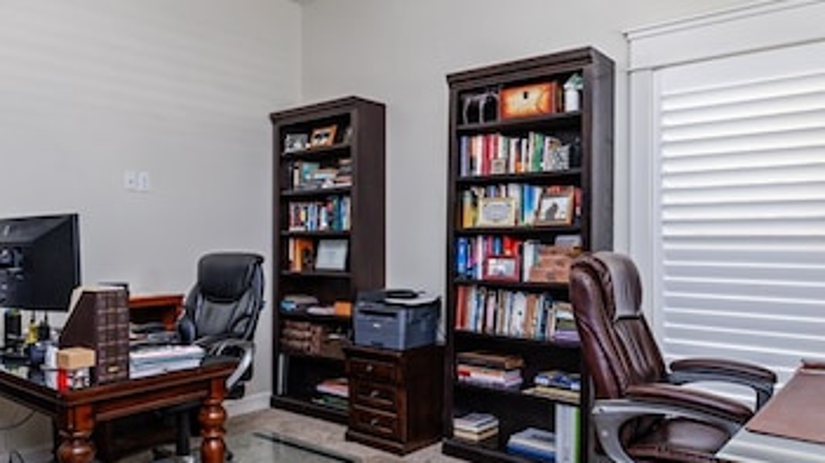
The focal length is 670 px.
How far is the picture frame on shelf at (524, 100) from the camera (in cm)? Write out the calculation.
Opposite edges: (498, 105), (557, 97)
True span ≈ 30.1 cm
Span in pixels = √((557 - 498)² + (105 - 97)²) = 60 px
Distance = focal length × true span / span in pixels = 670 × 30.1 / 60 = 336.1 cm
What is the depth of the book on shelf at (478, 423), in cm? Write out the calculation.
Opposite edges: (452, 425), (498, 420)
True span ≈ 24.6 cm
Span in pixels = √((498 - 452)² + (425 - 420)²) = 46 px
Distance = focal length × true span / span in pixels = 670 × 24.6 / 46 = 358.3 cm
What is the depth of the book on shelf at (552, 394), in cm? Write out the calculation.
Opposite edges: (526, 389), (580, 398)
True span ≈ 26.4 cm
Span in pixels = √((580 - 526)² + (398 - 389)²) = 55 px
Distance = focal length × true span / span in pixels = 670 × 26.4 / 55 = 321.6 cm
